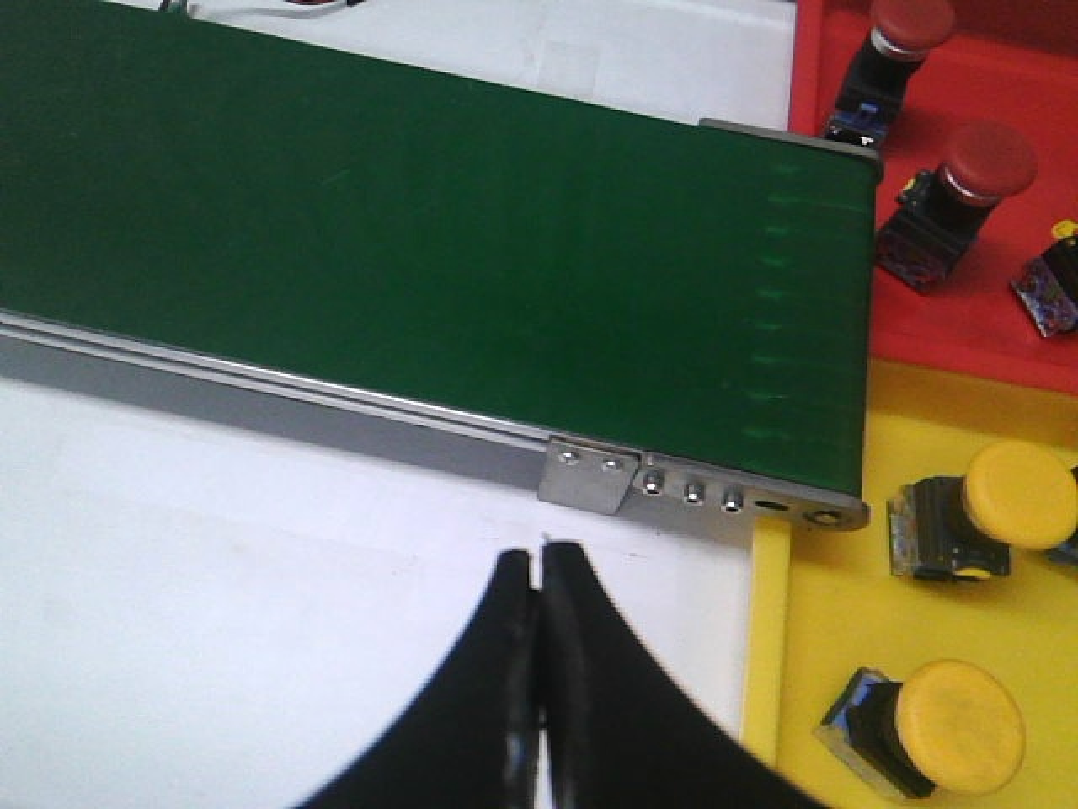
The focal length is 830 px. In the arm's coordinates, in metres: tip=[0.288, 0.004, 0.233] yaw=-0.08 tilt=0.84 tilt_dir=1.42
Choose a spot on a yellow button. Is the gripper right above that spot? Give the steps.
Yellow button: pixel (960, 725)
Going straight down, the gripper lands at: (514, 742)
Offset right in the picture ≈ 0.132 m
Offset up in the picture ≈ -0.002 m
Picture right, in the arm's axes = (cos(yaw), sin(yaw)) = (cos(-0.08), sin(-0.08)) = (0.997, -0.080)
Picture up, in the arm's axes = (-sin(yaw), cos(yaw)) = (0.080, 0.997)
Move = offset right × picture right + offset up × picture up = 0.132 × (0.997, -0.080) + (-0.002) × (0.080, 0.997) = (0.131, -0.013) m
Goal = tip + move = (0.288, 0.004) + (0.131, -0.013) = (0.419, -0.009) m
Distance to move = √(0.131² + (-0.013)²) = 0.132 m
Lined up (within 0.02 m)? 0.132 ≥ 0.02, so no
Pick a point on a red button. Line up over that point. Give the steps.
Red button: pixel (900, 26)
Going straight down, the gripper lands at: (514, 742)
Offset right in the picture ≈ 0.172 m
Offset up in the picture ≈ 0.286 m
Picture right, in the arm's axes = (cos(yaw), sin(yaw)) = (cos(-0.08), sin(-0.08)) = (0.997, -0.080)
Picture up, in the arm's axes = (-sin(yaw), cos(yaw)) = (0.080, 0.997)
Move = offset right × picture right + offset up × picture up = 0.172 × (0.997, -0.080) + 0.286 × (0.080, 0.997) = (0.194, 0.271) m
Goal = tip + move = (0.288, 0.004) + (0.194, 0.271) = (0.482, 0.275) m
Distance to move = √(0.194² + 0.271²) = 0.333 m
Lined up to begin with (within 0.02 m)? 0.333 ≥ 0.02, so no
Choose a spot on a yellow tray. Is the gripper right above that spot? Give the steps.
Yellow tray: pixel (851, 614)
Going straight down, the gripper lands at: (514, 742)
Offset right in the picture ≈ 0.137 m
Offset up in the picture ≈ 0.046 m
Picture right, in the arm's axes = (cos(yaw), sin(yaw)) = (cos(-0.08), sin(-0.08)) = (0.997, -0.080)
Picture up, in the arm's axes = (-sin(yaw), cos(yaw)) = (0.080, 0.997)
Move = offset right × picture right + offset up × picture up = 0.137 × (0.997, -0.080) + 0.046 × (0.080, 0.997) = (0.140, 0.035) m
Goal = tip + move = (0.288, 0.004) + (0.140, 0.035) = (0.428, 0.039) m
Distance to move = √(0.140² + 0.035²) = 0.144 m
Lined up (within 0.02 m)? 0.144 ≥ 0.02, so no
